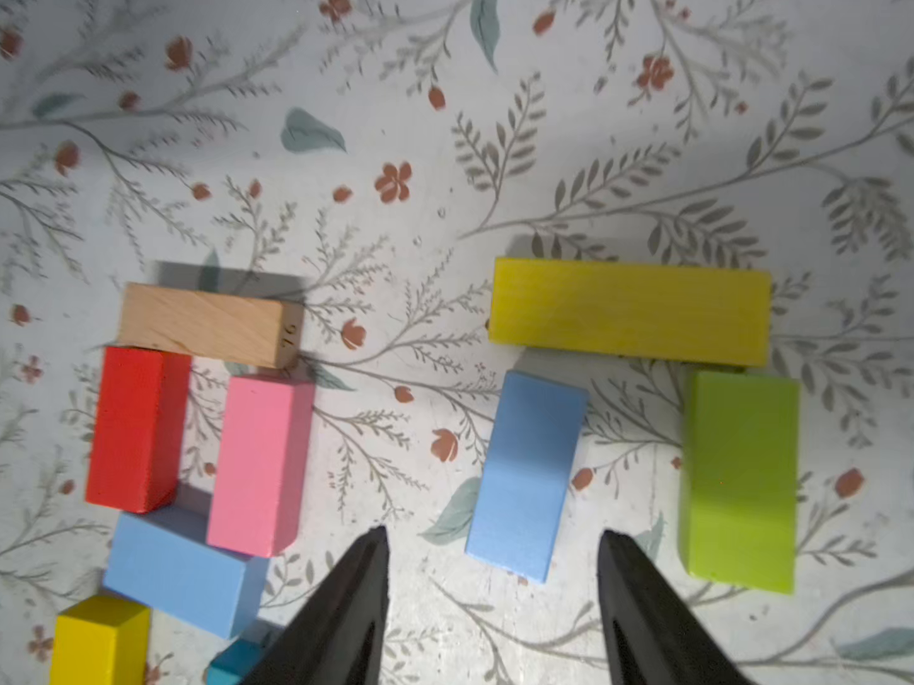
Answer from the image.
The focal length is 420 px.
- Should the hand be moved left or right to match up with the yellow block at (630, 310)?
[A] left [B] right
- B
- Should the hand be moved left or right to match up with the green block at (740, 481)?
[A] left [B] right
- B
- Give me the side offset to the light blue block at (529, 475), measured from the fingertips.
- Right 9 millimetres
- If the end effector travels 18 millimetres straight along where it's pointed, does it stop short of the light blue block at (529, 475)?
[A] Yes [B] No
- A
